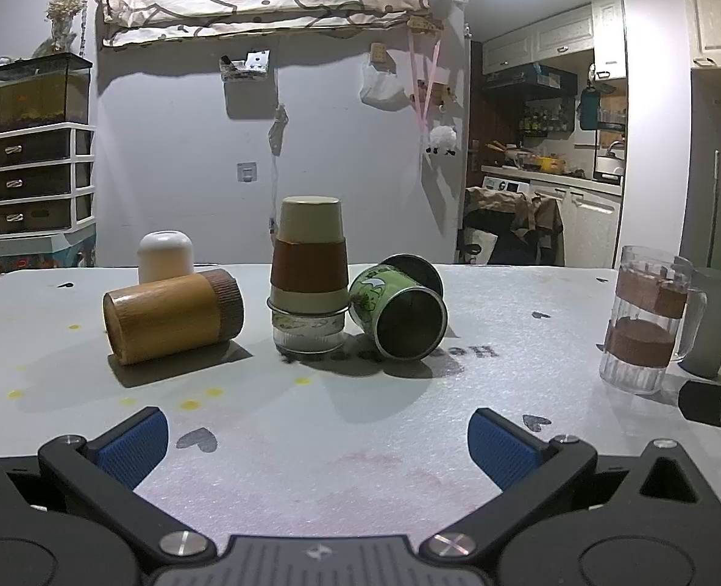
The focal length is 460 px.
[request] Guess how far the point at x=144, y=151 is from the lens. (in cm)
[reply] roughly 115.3 centimetres
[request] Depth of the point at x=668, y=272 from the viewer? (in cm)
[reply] roughly 33.9 centimetres
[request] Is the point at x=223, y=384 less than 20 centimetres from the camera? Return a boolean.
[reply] false
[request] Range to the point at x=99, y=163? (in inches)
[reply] roughly 44.5 inches
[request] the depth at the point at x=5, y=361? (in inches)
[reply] roughly 13.4 inches
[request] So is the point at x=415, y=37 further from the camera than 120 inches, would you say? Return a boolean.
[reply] false
